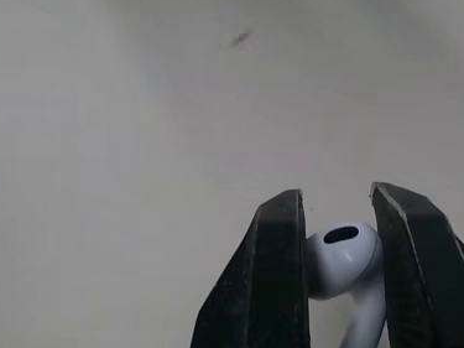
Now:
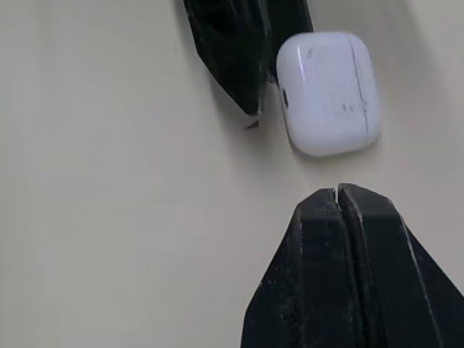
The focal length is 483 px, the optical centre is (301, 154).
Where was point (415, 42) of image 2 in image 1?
out of view
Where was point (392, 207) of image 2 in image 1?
on the gripper
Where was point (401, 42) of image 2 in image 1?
out of view
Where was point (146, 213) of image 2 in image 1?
[116, 161]
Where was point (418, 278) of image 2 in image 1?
on the gripper
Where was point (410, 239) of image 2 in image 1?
on the gripper
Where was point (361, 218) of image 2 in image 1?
on the gripper
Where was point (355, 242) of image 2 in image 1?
on the gripper
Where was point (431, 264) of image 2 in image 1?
on the gripper
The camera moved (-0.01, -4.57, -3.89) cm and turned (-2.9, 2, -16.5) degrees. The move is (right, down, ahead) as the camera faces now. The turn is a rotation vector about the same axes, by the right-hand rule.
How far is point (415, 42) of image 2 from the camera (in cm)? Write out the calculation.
Same point in image 1: out of view, so can't triangulate
Depth ≈ 25.2 cm
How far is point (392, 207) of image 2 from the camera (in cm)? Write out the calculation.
Same point in image 1: it moves with the camera, so can't triangulate
Depth ≈ 8.2 cm
